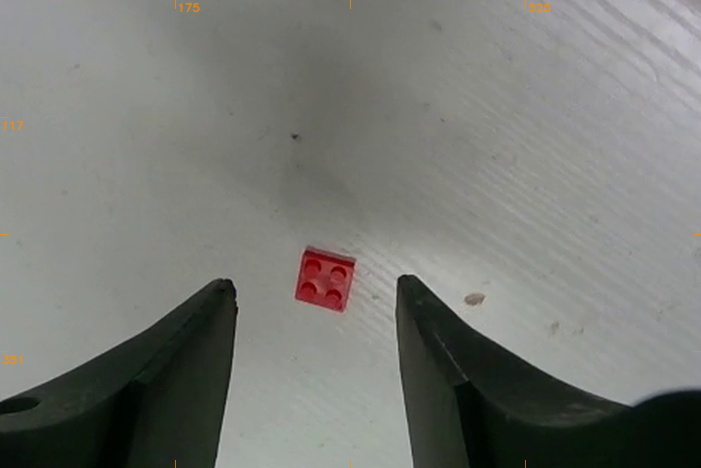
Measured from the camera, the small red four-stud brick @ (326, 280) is 184 millimeters away.
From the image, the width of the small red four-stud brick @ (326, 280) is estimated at 16 millimeters.
